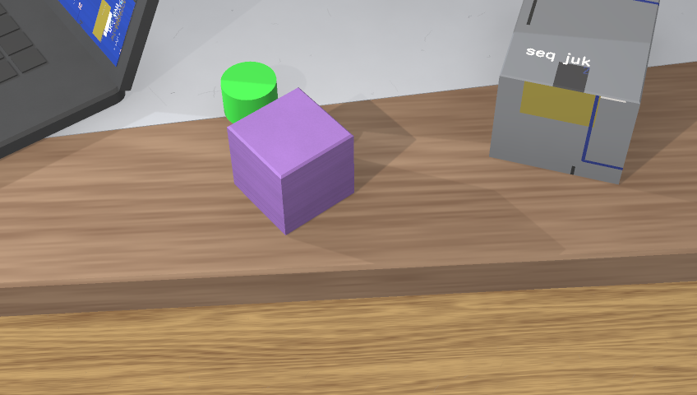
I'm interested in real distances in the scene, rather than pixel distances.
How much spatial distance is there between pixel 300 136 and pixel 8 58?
0.689 ft

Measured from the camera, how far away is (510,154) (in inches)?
24.23

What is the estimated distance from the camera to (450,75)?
2.190ft

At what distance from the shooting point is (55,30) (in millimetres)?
679

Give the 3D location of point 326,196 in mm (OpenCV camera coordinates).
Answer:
(-12, -1, 590)

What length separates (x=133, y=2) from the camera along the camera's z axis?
0.624 metres

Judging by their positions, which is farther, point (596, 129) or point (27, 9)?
point (27, 9)

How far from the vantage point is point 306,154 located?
562mm

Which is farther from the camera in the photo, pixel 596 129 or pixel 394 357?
pixel 394 357

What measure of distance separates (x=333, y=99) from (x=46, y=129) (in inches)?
6.59

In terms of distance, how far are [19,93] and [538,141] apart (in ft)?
0.990

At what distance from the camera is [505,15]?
2.308ft

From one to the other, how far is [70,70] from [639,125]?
0.338 metres

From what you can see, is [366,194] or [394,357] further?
[394,357]

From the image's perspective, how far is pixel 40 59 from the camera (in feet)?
2.167

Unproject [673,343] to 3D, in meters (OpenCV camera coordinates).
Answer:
(0.398, 0.178, 1.341)

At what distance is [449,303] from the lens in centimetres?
138.3
